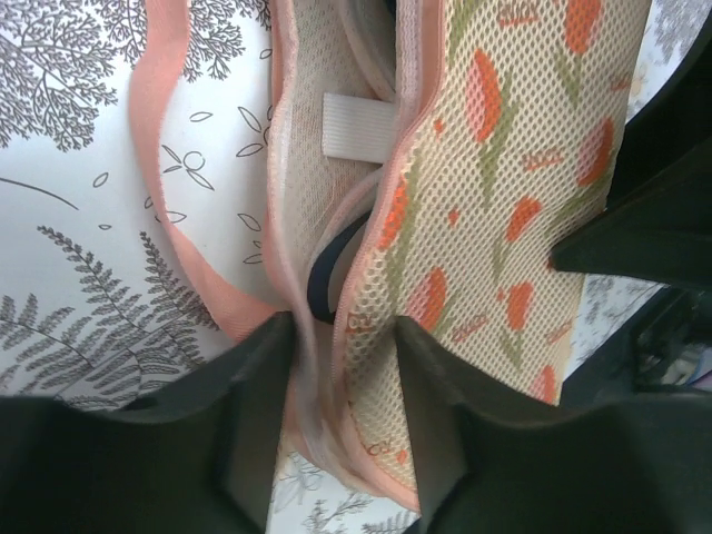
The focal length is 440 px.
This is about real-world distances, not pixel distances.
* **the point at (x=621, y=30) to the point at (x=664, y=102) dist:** 55 mm
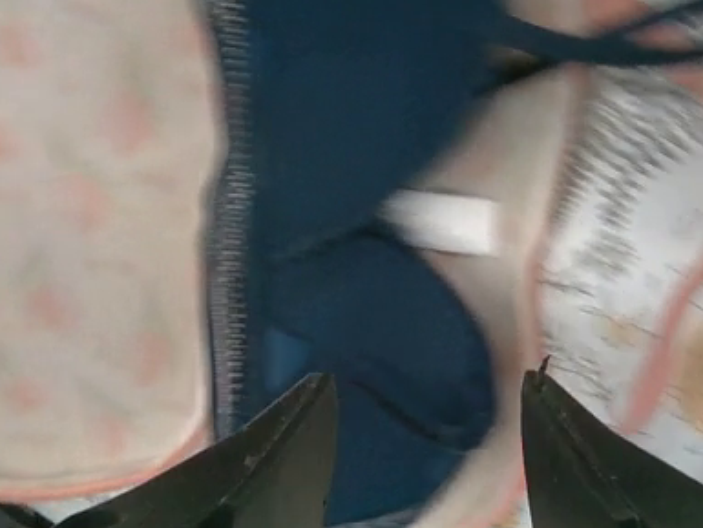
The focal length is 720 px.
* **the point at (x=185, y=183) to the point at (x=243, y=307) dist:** 69 mm
